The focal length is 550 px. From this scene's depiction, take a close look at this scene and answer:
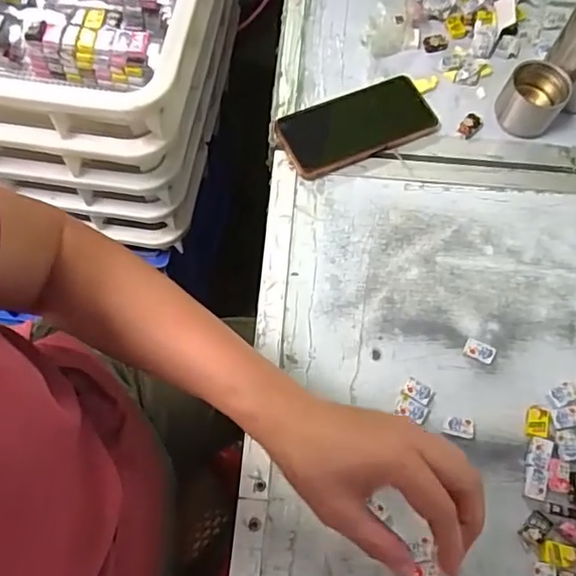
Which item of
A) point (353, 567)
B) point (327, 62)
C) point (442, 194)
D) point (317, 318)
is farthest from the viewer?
point (327, 62)

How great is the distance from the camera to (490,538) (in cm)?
45.1

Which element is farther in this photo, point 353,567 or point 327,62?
point 327,62

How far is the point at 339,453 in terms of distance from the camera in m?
0.33

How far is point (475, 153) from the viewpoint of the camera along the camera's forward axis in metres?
0.61

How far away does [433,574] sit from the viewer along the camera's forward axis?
43.0 cm

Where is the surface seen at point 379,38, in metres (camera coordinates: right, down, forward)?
(0.103, -0.279, 0.638)

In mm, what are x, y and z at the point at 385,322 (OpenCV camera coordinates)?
(93, 33, 528)

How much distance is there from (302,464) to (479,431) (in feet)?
0.73

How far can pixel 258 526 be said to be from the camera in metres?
0.45

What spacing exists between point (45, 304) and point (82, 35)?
1.009 feet

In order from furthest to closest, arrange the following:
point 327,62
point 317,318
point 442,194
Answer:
point 327,62 > point 442,194 > point 317,318

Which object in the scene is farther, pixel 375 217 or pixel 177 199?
pixel 177 199

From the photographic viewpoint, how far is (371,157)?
599 millimetres

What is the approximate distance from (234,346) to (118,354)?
0.09 metres

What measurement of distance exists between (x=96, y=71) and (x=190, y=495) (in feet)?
1.52

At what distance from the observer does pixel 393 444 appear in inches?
13.11

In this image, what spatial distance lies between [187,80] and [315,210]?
19.7 cm

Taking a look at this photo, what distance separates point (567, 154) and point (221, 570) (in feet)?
1.92

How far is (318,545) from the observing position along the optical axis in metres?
0.44

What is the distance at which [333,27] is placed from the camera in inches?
26.14

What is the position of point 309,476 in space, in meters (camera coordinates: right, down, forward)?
(0.013, 0.115, 0.331)
